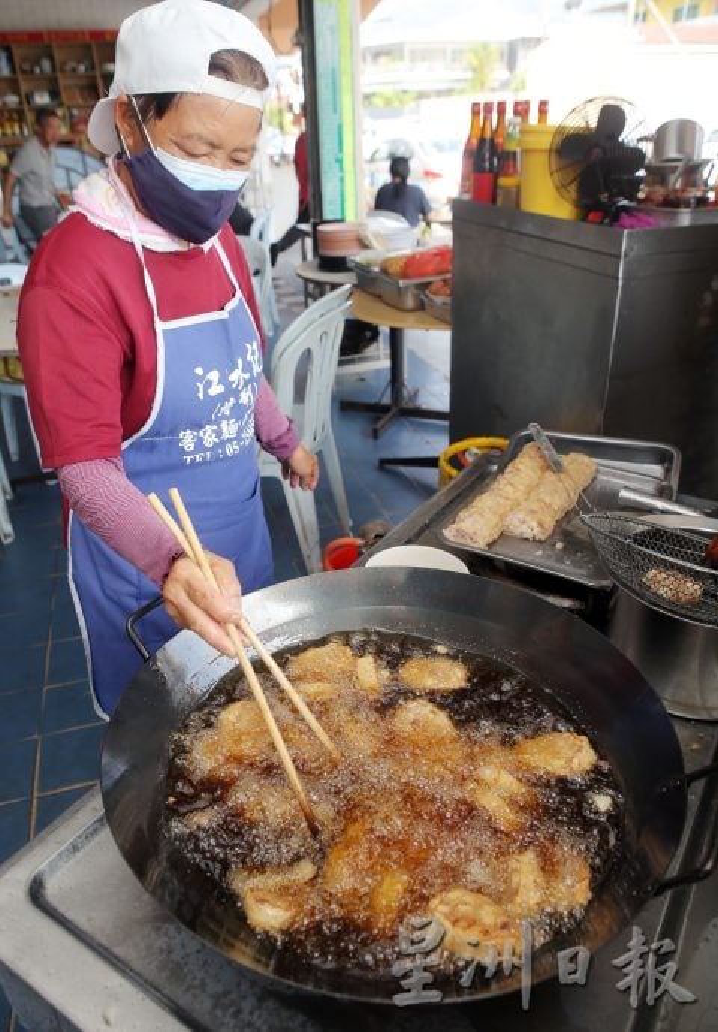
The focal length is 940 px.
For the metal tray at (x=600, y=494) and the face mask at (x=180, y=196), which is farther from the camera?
metal tray
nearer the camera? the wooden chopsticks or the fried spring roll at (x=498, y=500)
wooden chopsticks
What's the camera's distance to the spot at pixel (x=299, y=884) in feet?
2.9
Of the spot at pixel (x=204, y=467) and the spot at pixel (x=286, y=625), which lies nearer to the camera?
spot at pixel (x=286, y=625)
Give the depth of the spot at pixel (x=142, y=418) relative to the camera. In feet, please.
4.2
